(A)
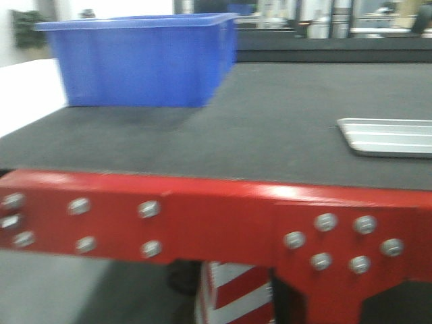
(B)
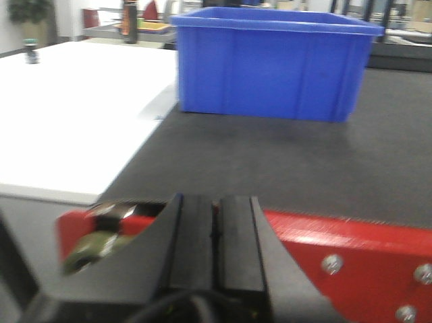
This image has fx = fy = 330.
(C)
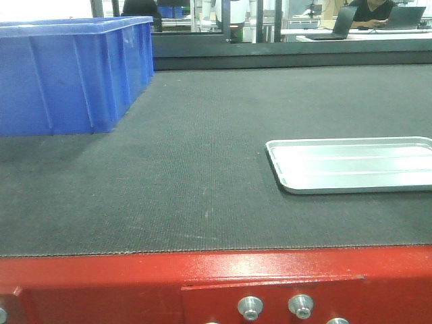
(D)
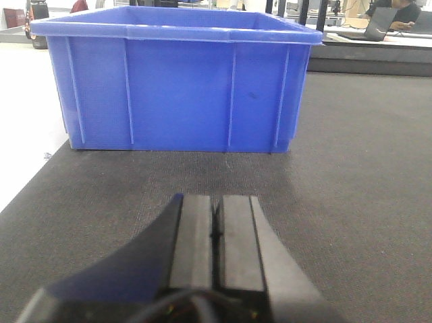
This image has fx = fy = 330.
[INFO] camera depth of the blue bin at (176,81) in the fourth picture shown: 43.0cm.
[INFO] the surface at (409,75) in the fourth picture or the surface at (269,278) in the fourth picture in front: The surface at (269,278) in the fourth picture.
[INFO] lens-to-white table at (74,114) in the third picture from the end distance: 68.4cm.
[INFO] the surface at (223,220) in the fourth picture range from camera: 9.7cm.
